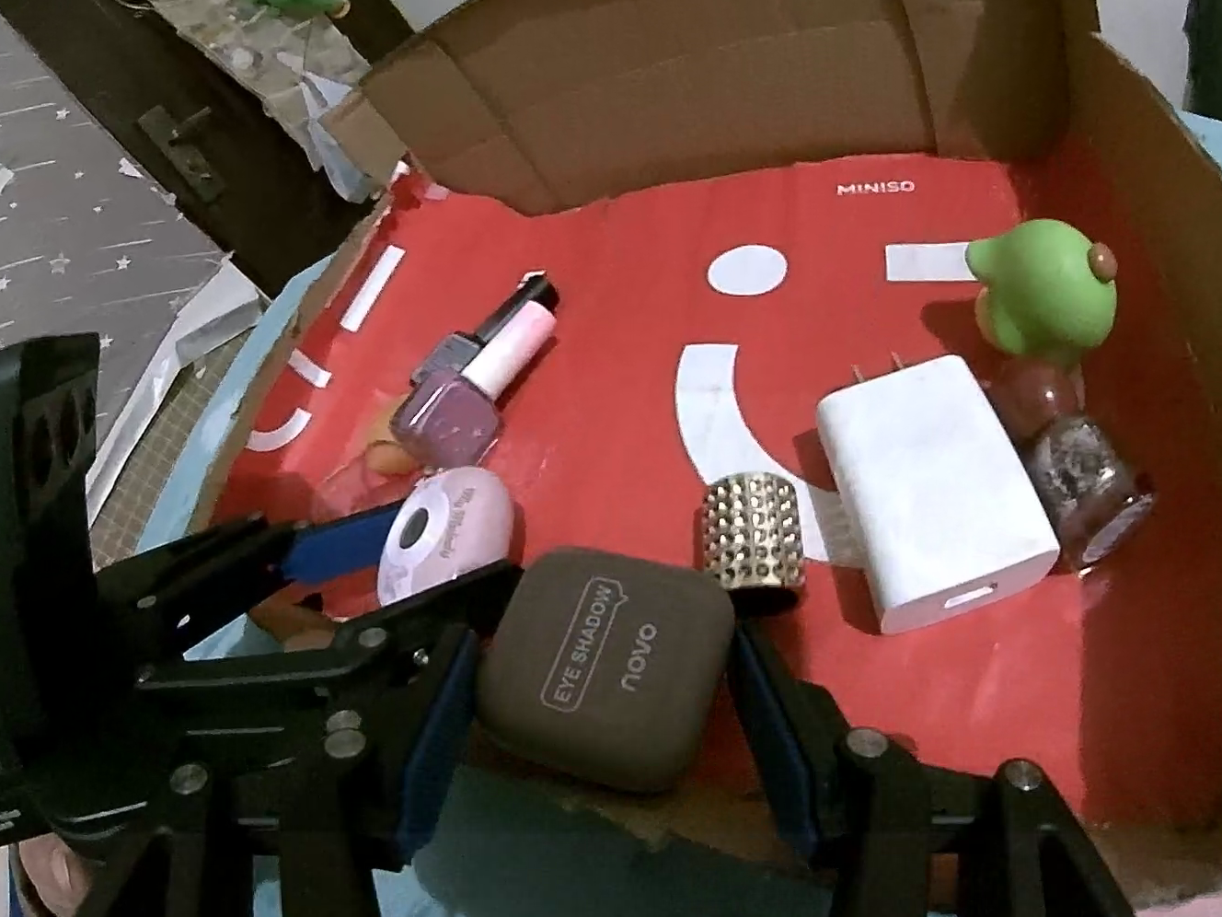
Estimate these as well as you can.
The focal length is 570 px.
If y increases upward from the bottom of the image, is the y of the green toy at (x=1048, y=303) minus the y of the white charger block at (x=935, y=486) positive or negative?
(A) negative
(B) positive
B
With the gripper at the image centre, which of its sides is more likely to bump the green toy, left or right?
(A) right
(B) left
A
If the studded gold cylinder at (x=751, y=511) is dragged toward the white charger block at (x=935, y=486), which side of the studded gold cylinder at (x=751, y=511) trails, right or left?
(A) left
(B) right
A
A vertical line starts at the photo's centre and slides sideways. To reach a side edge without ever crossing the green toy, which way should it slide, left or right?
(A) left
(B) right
A
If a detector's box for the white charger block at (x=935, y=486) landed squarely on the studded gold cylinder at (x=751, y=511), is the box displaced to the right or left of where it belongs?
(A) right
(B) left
B
